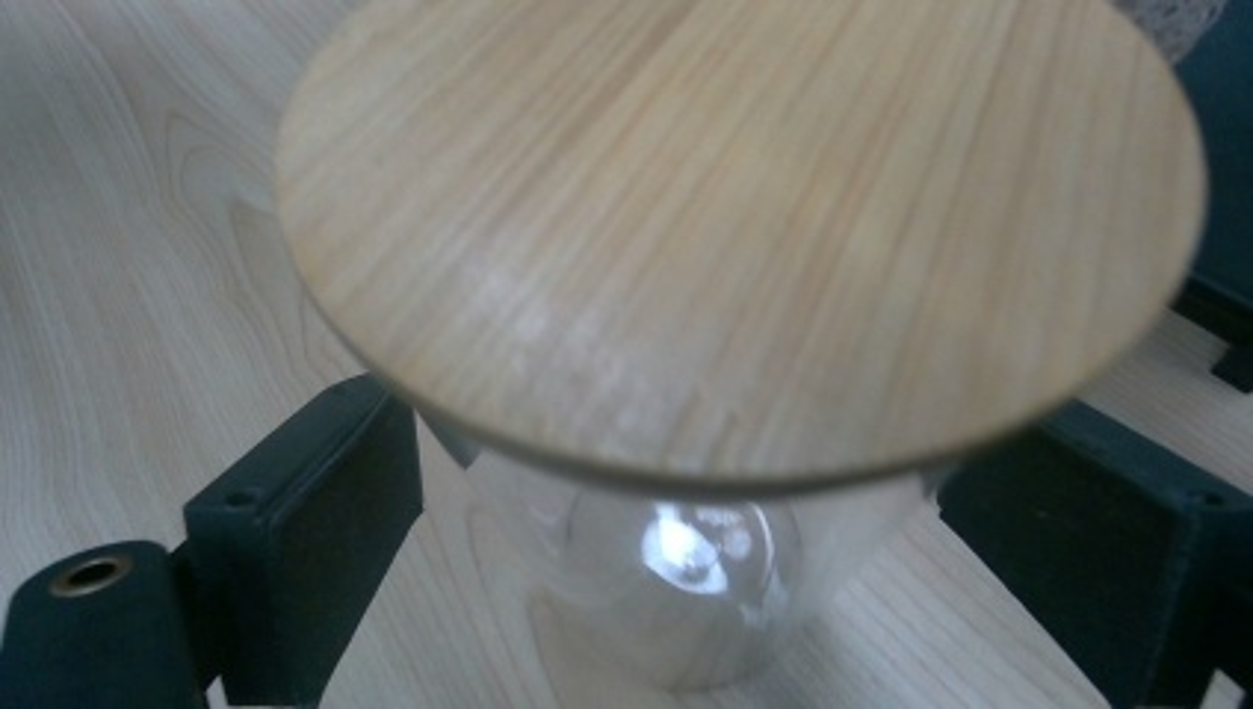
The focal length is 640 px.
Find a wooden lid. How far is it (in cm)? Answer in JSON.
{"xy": [737, 243], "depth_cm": 4.1}
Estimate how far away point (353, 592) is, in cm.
7.3
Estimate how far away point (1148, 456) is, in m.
0.066
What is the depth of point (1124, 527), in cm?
6.4
